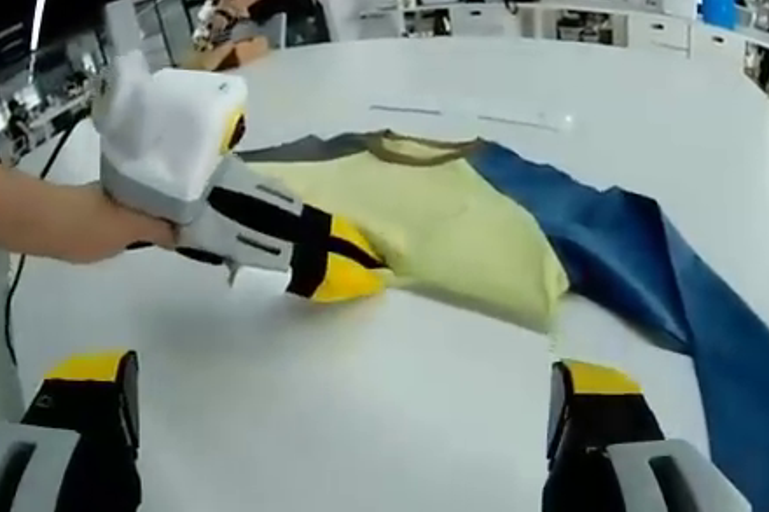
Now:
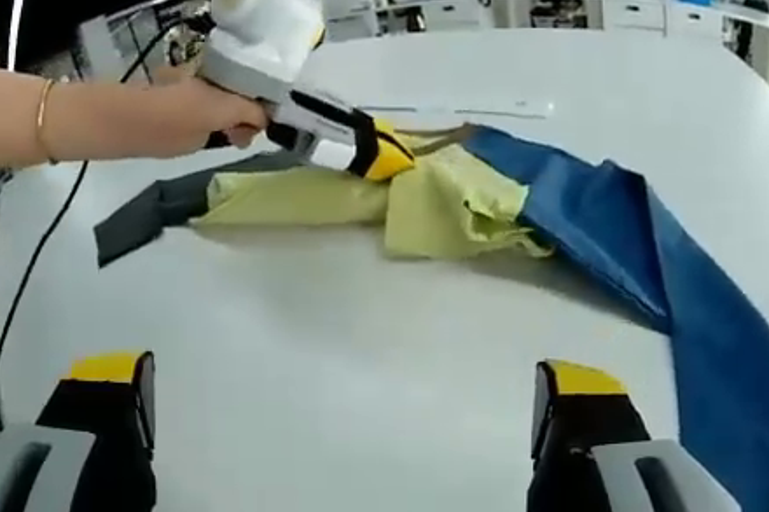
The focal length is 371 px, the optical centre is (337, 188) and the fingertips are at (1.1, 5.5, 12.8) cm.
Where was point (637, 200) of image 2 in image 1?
[651, 225]
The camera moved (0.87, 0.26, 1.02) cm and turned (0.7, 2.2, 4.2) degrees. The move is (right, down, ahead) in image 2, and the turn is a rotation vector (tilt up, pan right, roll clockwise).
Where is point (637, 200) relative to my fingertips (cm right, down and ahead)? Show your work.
Match in image 1: (651, 225)
Lens distortion: too large to triangulate
Estimated depth ~ 19.9 cm
Right of the camera ~ 21.1 cm
Down from the camera ~ 0.8 cm
Offset = (right, down, depth) - fingertips = (21.1, 0.8, 19.9) - (1.1, 5.5, 12.8) = (20.0, -4.7, 7.1) cm
Between the fingers? no
